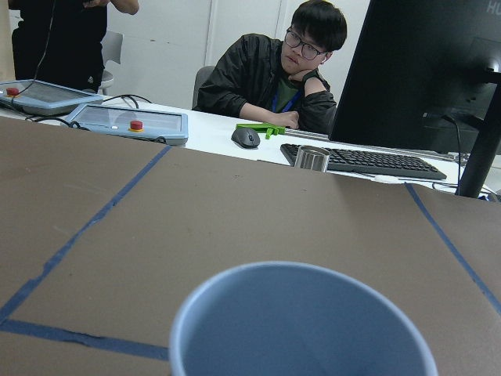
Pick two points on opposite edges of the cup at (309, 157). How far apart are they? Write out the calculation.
Physical size ≈ 5.6 cm
Edge pixels: (296, 155), (328, 160)
Apparent size = √((328 − 296)² + (160 − 155)²) = 32 px
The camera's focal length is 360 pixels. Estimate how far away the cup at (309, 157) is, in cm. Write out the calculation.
Distance from the camera = focal length × physical size ÷ apparent size = 360 × 5.6 ÷ 32 = 63.0 cm
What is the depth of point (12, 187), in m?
0.41
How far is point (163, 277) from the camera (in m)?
0.31
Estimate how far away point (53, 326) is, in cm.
24.7
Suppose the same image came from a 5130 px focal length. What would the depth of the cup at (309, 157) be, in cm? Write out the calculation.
Distance from the camera = focal length × physical size ÷ apparent size = 5130 × 5.6 ÷ 32 = 897.7 cm
